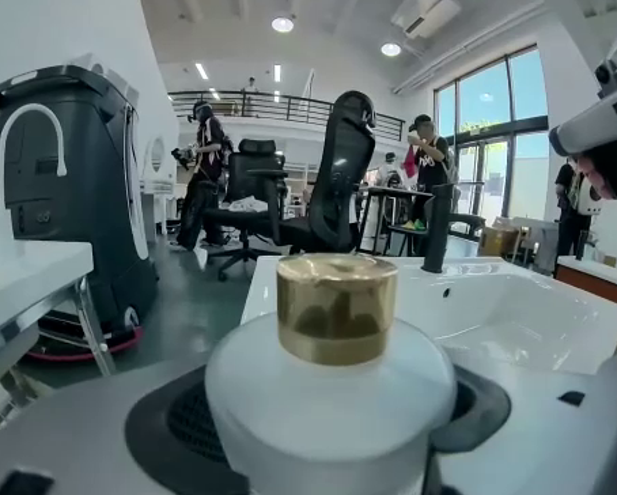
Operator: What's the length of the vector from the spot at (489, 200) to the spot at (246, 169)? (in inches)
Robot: 193.0
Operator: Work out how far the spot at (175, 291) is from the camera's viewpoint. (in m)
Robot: 1.146
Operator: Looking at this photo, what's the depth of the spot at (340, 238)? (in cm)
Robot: 100.6
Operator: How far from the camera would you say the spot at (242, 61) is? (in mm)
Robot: 4540
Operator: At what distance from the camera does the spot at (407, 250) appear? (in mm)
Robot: 2119
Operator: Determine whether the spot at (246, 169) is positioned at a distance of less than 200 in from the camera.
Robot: Yes.
